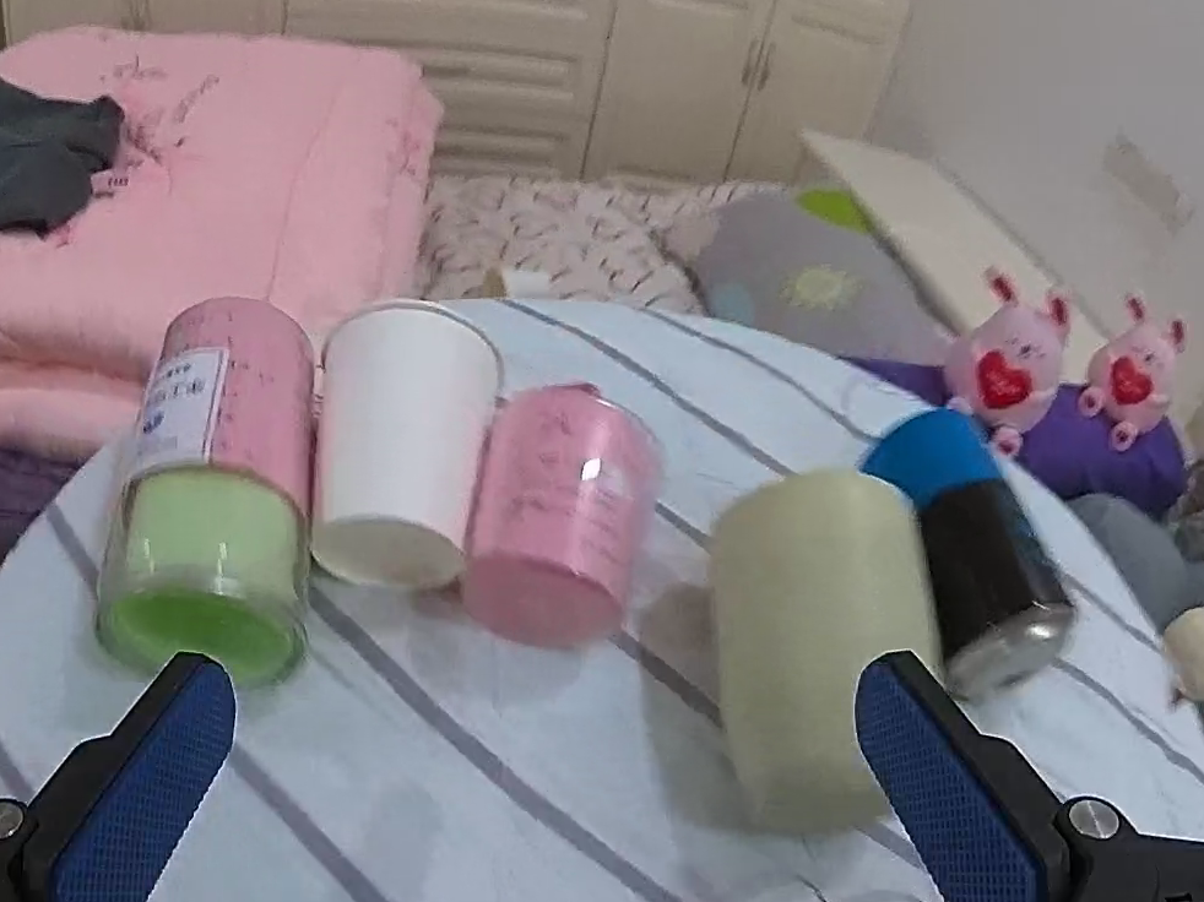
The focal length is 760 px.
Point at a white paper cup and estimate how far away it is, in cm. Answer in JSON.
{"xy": [410, 373], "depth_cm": 26.6}
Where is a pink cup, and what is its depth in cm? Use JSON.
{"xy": [567, 494], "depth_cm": 24.4}
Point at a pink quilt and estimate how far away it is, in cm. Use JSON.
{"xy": [274, 163], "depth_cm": 90.6}
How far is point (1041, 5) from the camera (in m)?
1.170
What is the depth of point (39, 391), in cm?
66.1
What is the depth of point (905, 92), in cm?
173.5
